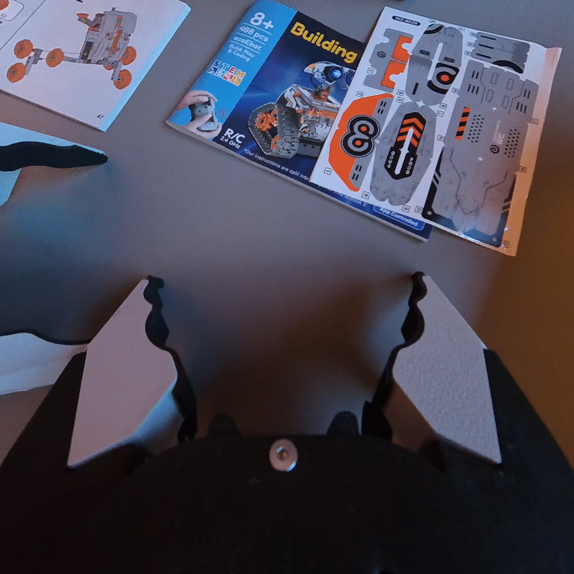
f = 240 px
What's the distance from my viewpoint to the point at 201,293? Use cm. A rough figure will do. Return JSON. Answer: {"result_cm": 14}
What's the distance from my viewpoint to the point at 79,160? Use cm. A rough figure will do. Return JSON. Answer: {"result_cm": 14}
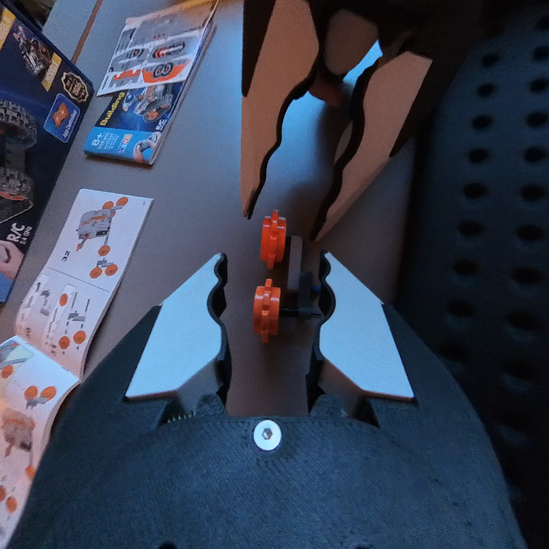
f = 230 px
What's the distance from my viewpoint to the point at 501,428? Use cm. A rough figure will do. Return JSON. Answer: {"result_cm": 10}
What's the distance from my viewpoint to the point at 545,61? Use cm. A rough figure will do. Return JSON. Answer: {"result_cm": 13}
